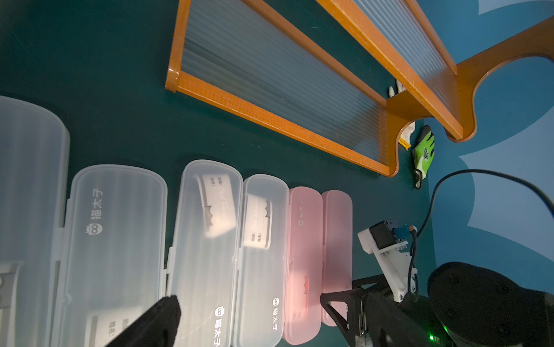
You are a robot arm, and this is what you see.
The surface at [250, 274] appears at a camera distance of 24.6 cm.
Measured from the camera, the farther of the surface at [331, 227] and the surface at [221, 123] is the surface at [331, 227].
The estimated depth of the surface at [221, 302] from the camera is 22.1 cm.
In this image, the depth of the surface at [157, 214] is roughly 19.8 cm.
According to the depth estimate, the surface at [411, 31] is 26.3 cm from the camera.
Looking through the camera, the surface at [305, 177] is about 33.5 cm away.
